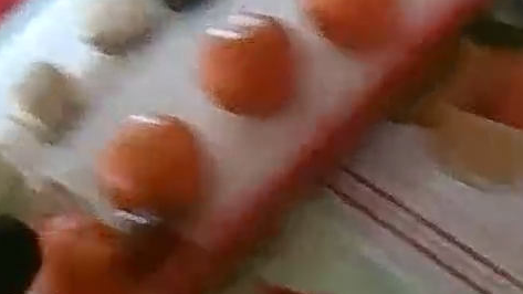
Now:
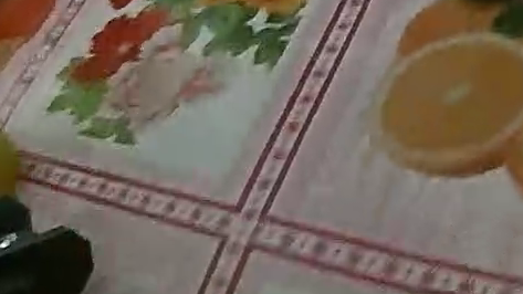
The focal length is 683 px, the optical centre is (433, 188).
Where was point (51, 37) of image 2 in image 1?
out of view
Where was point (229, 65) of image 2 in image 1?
out of view
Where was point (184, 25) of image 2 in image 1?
out of view
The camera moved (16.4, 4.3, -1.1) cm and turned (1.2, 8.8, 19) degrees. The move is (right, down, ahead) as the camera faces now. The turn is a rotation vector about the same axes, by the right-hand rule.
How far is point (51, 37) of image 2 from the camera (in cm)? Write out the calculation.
Same point in image 1: out of view, so can't triangulate
Depth ≈ 22.3 cm
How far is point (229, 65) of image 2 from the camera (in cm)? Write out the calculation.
Same point in image 1: out of view, so can't triangulate
Depth ≈ 19.7 cm
